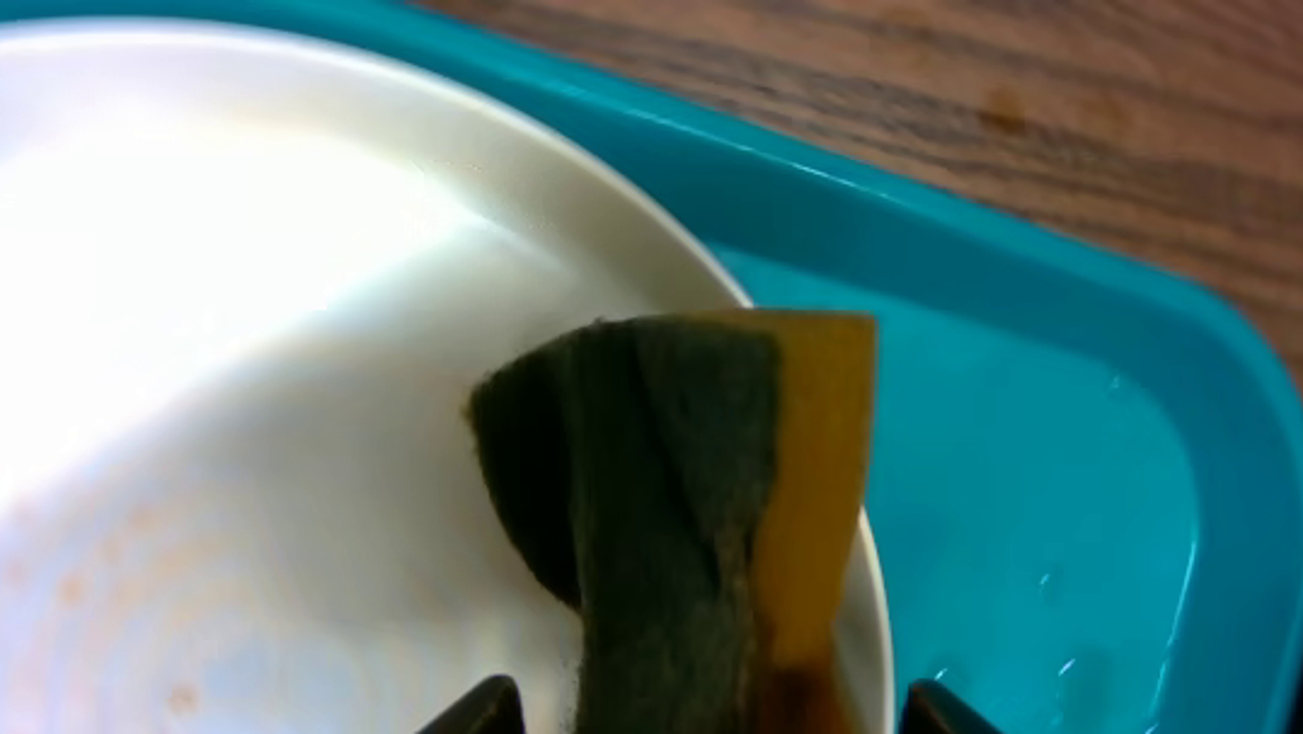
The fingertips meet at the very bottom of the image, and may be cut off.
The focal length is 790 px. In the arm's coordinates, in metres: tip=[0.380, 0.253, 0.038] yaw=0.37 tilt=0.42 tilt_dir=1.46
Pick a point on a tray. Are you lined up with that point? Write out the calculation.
Tray: at (1098, 500)
Spot straight below the gripper: (660, 625)
Offset right in the picture ≈ 0.085 m
Offset up in the picture ≈ 0.020 m
Picture right, in the arm's axes = (cos(yaw), sin(yaw)) = (cos(0.37), sin(0.37)) = (0.932, 0.362)
Picture up, in the arm's axes = (-sin(yaw), cos(yaw)) = (-0.362, 0.932)
Move = offset right × picture right + offset up × picture up = 0.085 × (0.932, 0.362) + 0.020 × (-0.362, 0.932) = (0.072, 0.049) m
Goal = tip + move = (0.380, 0.253) + (0.072, 0.049) = (0.452, 0.302) m
Distance to move = √(0.072² + 0.049²) = 0.087 m
Lined up (within 0.02 m)? 0.087 ≥ 0.02, so no
